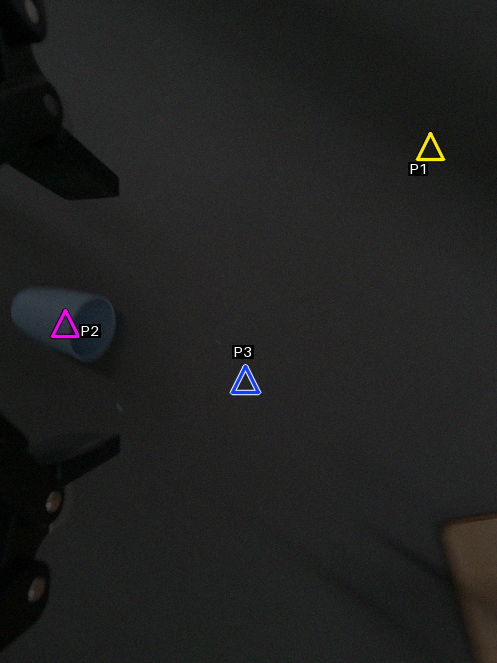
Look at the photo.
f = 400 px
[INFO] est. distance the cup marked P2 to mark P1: 439mm
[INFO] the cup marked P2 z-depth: 436mm
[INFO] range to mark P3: 472mm
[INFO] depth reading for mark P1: 427mm
